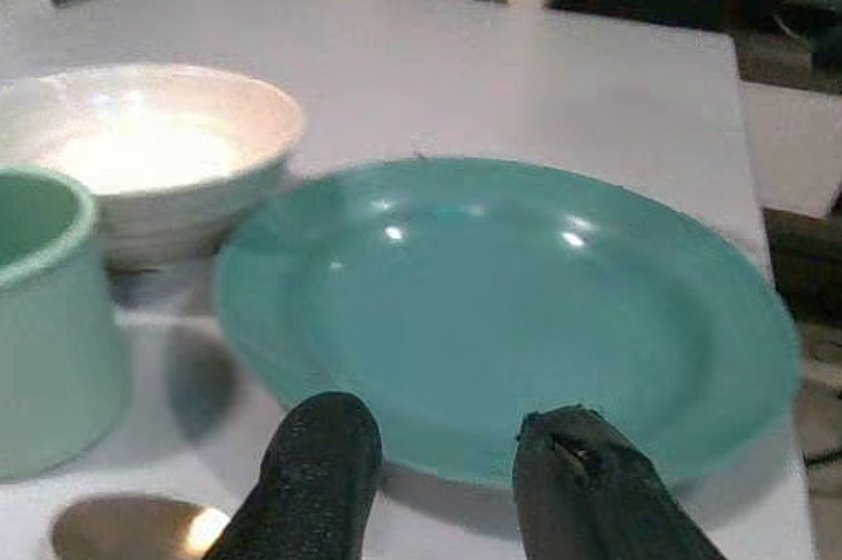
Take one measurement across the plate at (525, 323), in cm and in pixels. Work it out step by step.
Physical size ~ 22.4 cm
Edge pixels: (221, 323), (791, 323)
Size in the image = 791 - 221 = 570 px
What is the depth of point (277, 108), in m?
0.34
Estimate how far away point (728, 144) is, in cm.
49.5
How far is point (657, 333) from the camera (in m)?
0.29
